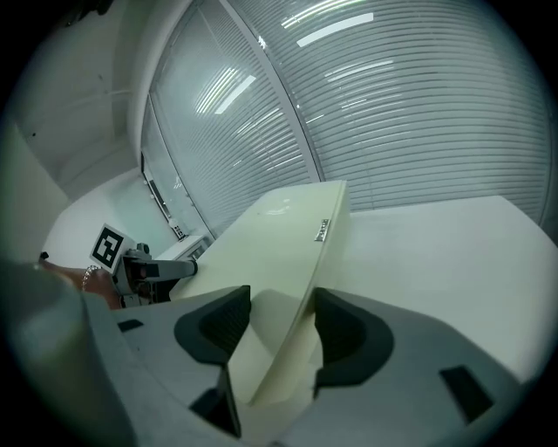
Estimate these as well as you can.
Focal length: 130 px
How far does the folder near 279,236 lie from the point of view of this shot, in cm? 13.4 centimetres
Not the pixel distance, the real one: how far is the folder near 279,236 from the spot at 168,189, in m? 1.758 metres
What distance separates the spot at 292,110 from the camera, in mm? 338 millimetres
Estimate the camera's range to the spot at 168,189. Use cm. 124.7 centimetres
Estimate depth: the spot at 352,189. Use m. 0.408 metres
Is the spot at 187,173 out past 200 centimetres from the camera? no
